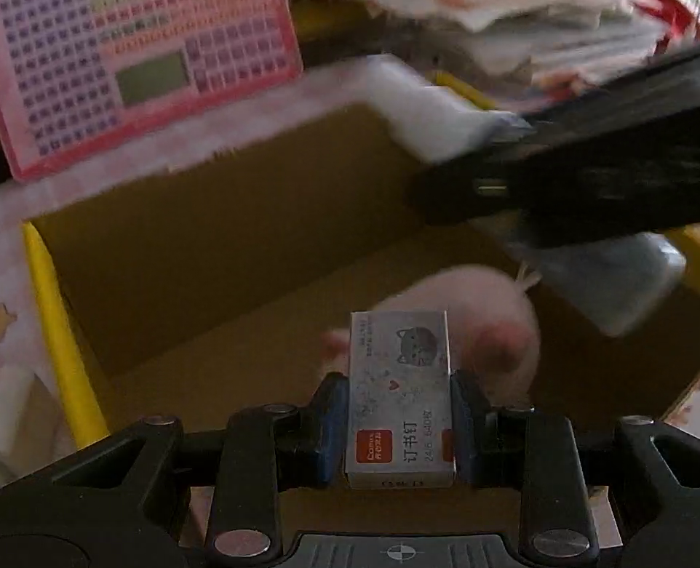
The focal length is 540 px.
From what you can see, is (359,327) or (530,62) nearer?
(359,327)

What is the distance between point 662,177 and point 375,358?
97 mm

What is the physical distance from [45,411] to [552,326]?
290mm

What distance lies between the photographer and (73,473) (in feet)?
0.254

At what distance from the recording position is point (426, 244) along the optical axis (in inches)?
14.54

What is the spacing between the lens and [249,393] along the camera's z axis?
11.57 inches

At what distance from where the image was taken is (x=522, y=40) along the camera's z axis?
1.611 ft

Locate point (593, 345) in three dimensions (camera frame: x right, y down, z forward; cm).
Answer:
(13.3, 3.5, 27.7)

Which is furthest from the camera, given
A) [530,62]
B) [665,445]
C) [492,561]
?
[530,62]

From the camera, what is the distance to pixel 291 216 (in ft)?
0.988

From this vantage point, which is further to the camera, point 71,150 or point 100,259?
point 71,150

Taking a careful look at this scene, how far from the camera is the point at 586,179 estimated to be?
0.084 metres

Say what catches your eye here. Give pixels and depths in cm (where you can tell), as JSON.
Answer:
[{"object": "small white roll", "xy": [2, 406], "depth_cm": 23.4}, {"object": "open yellow cardboard box", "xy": [53, 334], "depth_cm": 17.1}, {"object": "pink plush pig", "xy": [497, 326], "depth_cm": 22.3}, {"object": "bottle", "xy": [613, 276]}]

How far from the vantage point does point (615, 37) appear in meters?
0.526

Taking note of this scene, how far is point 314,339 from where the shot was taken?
0.319 m

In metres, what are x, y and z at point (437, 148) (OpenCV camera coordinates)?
(0.026, -0.041, 0.159)

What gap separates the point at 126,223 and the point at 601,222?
21.7cm
